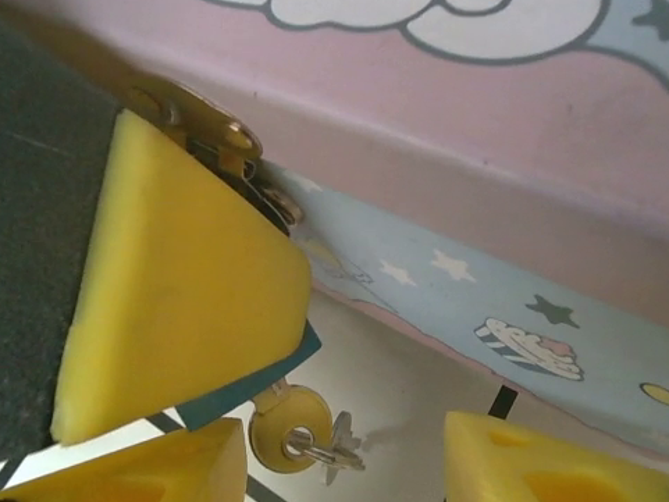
**For the TCP to reach the padlock at x=291, y=424, what translation is needed in the TCP frame?**
Left: 9 mm, up: 2 mm, forward: 2 mm

